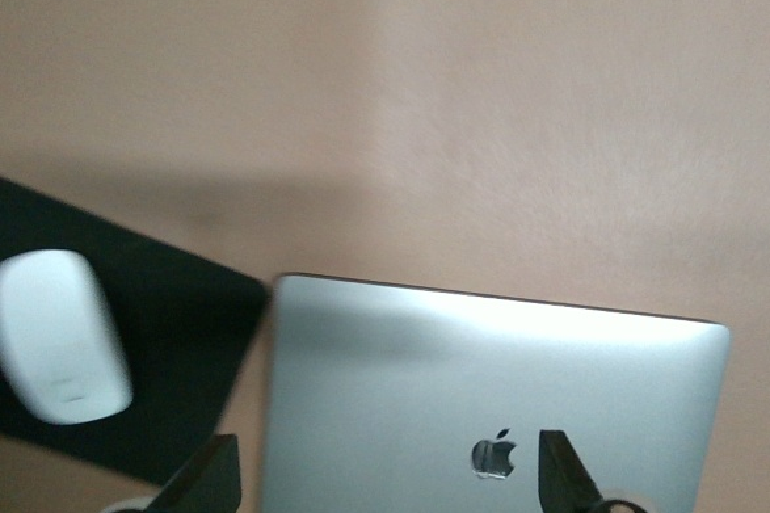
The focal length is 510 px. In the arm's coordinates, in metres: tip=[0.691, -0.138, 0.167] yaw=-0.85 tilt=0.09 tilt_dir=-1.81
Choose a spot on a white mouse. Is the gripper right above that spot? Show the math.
White mouse: at (64, 354)
Spot straight below the gripper: (395, 307)
Error right in the picture: about -0.200 m
Error up in the picture: about -0.019 m
Picture right, in the arm's axes = (cos(yaw), sin(yaw)) = (cos(-0.85), sin(-0.85)) = (0.660, -0.751)
Picture up, in the arm's axes = (-sin(yaw), cos(yaw)) = (0.751, 0.660)
Move = error right * picture right + error up * picture up = -0.200 * (0.660, -0.751) + (-0.019) * (0.751, 0.660) = (-0.146, 0.138) m
Goal = tip + move = (0.691, -0.138) + (-0.146, 0.138) = (0.545, 0.000) m
Distance to move = sqrt((-0.146)^2 + 0.138^2) = 0.201 m
Lined up (within 0.02 m)? 0.201 >= 0.02, so no
